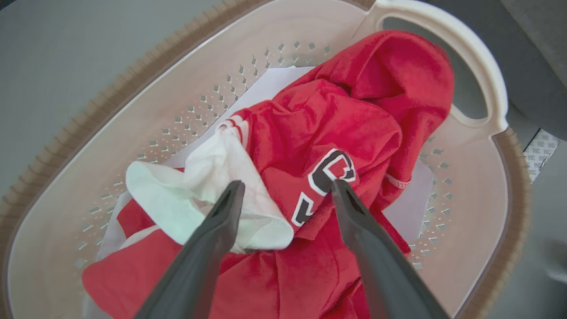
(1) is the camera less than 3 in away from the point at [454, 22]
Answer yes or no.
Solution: No
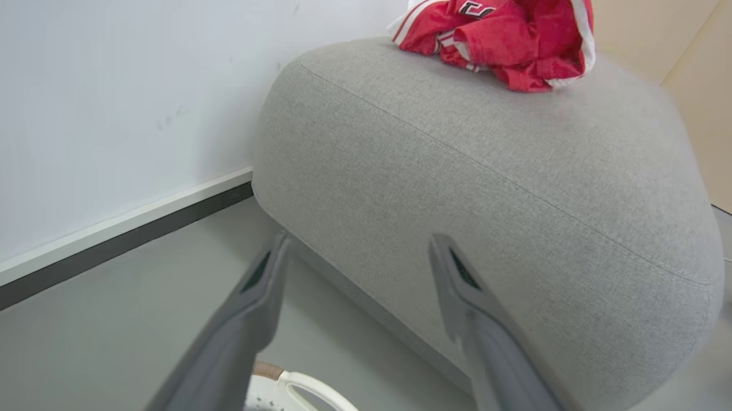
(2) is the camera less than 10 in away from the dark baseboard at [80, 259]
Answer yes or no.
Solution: No
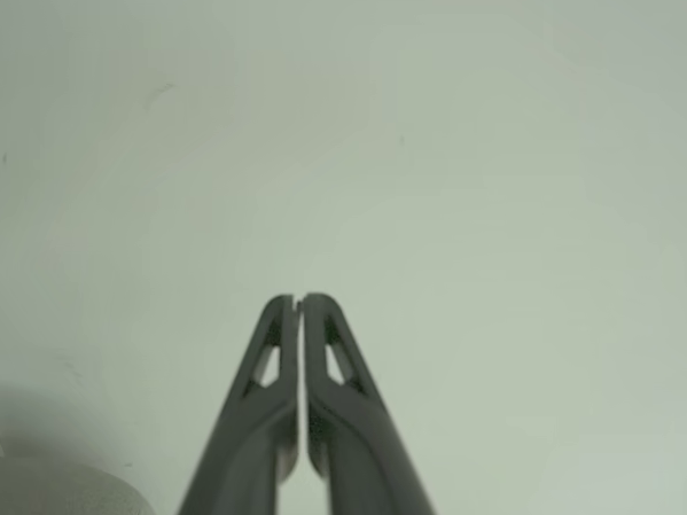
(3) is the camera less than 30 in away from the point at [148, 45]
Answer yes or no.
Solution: Yes
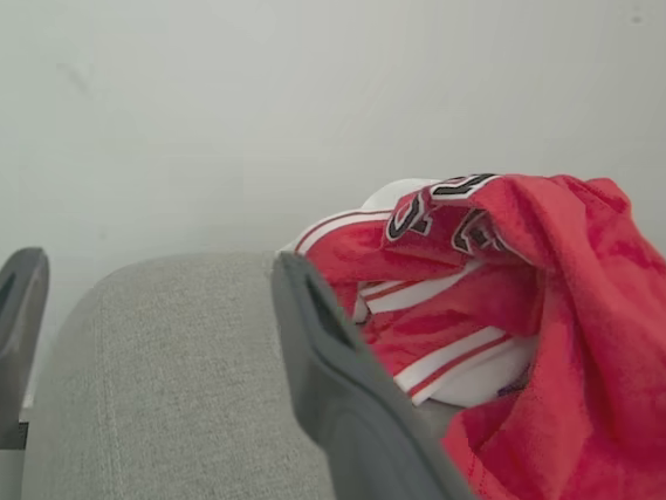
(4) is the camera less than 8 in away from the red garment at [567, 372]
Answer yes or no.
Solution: No
